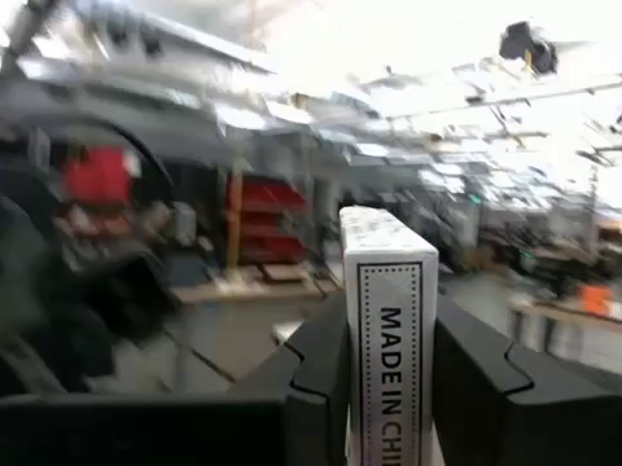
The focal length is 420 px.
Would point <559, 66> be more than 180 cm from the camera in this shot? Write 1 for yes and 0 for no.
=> 1
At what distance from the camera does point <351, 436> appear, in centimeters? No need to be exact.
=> 9
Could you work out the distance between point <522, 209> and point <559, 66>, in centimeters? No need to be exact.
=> 155
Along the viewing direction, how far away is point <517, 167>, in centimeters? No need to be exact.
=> 463
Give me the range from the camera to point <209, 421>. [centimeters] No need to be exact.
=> 3
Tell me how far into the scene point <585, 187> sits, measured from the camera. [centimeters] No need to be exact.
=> 420
